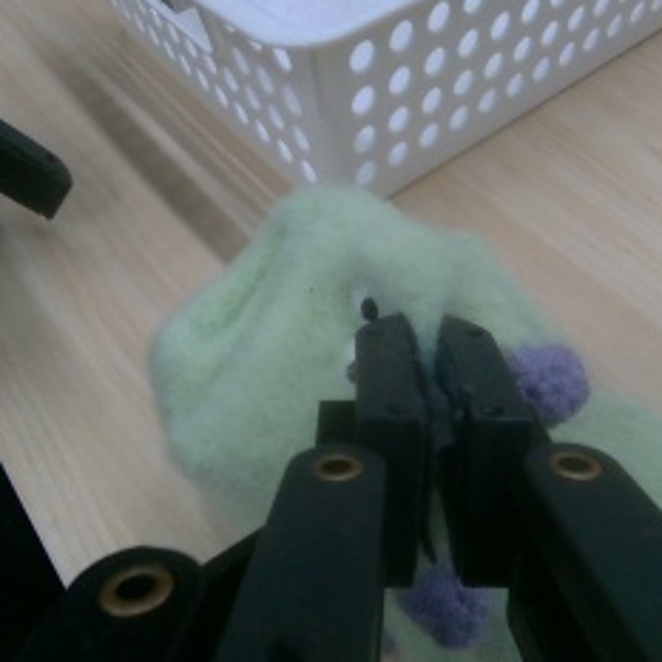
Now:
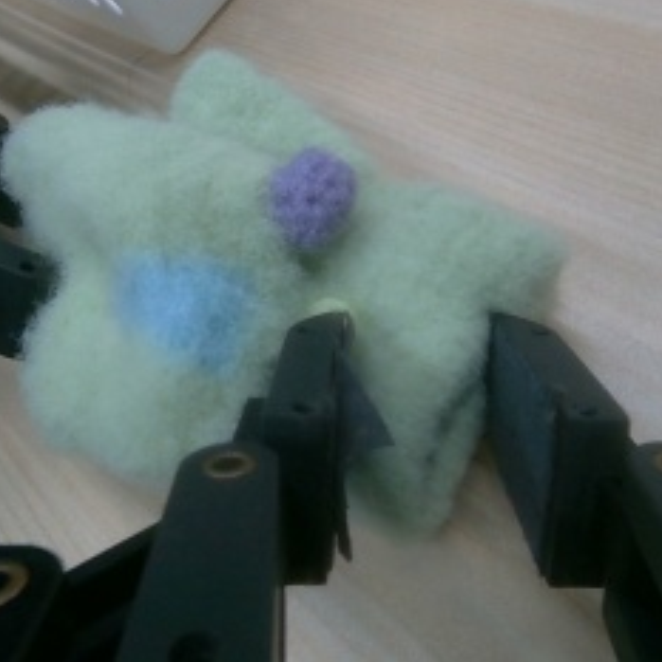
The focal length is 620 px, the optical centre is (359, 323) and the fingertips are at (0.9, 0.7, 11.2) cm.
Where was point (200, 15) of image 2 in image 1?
[383, 187]
